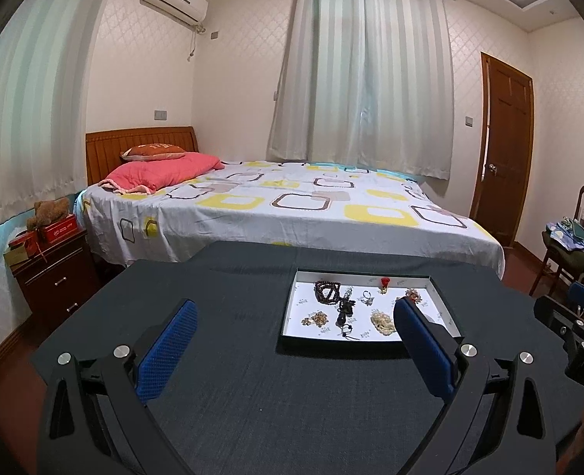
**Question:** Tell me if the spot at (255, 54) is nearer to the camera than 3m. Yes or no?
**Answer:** Yes.

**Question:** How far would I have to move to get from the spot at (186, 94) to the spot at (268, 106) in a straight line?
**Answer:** 0.85m.

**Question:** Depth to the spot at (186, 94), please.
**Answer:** 1.88m.

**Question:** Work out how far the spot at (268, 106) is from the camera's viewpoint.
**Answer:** 1.93m.

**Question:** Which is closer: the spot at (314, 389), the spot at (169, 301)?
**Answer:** The spot at (314, 389).

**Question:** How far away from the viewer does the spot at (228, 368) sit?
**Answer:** 0.31m.

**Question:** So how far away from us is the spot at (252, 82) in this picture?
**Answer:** 1.85m.

